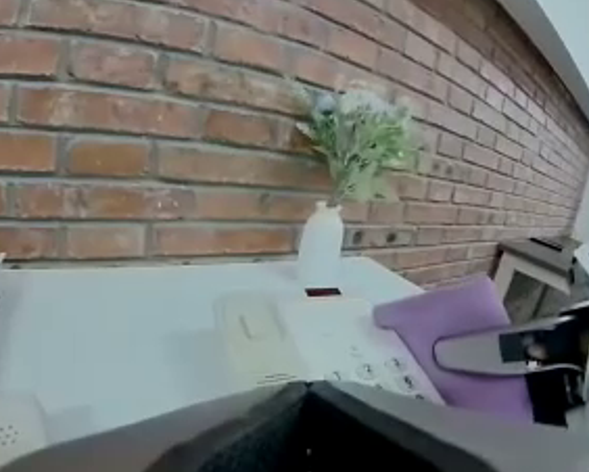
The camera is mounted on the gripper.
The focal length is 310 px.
The point at 473,53 is less than 340 mm from camera, true? Answer in JSON. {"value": false}
The point at 512,205 is less than 1800 mm from camera, true? Answer in JSON. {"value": true}
The point at 268,360 is less than 500 mm from camera, true? Answer in JSON. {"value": true}
The point at 301,118 is less than 290 mm from camera, true? Answer in JSON. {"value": false}
The point at 389,420 is less than 40 mm from camera, true? Answer in JSON. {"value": false}
The point at 159,257 is less than 830 mm from camera, true? Answer in JSON. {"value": true}
What is the distance between the camera and the point at 510,362 (mm)? Answer in JSON. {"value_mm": 173}
